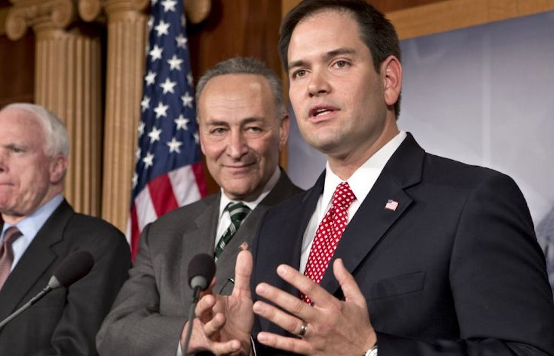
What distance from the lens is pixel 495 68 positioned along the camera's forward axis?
483 centimetres

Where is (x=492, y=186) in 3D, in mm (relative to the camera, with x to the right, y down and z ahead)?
(470, 19, 2272)

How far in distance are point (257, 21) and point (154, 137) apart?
1044 millimetres

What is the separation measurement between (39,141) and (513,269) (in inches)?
92.6

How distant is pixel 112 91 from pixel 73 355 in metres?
2.62

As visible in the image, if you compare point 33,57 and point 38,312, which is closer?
point 38,312

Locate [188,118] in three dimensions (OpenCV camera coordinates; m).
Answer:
(-0.44, -0.30, 5.25)

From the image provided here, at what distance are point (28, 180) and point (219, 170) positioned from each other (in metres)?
0.88

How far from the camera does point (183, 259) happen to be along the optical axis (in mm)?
3378

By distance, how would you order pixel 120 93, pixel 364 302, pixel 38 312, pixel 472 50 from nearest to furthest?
pixel 364 302 < pixel 38 312 < pixel 472 50 < pixel 120 93

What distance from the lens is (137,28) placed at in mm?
5891

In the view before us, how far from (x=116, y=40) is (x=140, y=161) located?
3.21ft

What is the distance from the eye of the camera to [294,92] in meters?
2.56

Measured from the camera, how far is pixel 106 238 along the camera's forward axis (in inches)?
148

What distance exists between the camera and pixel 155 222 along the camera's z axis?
3551 millimetres

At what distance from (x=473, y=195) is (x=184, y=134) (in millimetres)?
3077

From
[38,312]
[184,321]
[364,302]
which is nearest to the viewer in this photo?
[364,302]

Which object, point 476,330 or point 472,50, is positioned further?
point 472,50

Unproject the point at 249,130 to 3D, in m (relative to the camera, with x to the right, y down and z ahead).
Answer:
(-0.09, -0.16, 3.51)

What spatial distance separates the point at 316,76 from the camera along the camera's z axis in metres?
2.51

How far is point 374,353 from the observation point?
6.51 feet

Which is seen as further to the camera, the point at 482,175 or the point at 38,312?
the point at 38,312

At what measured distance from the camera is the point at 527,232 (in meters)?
2.24
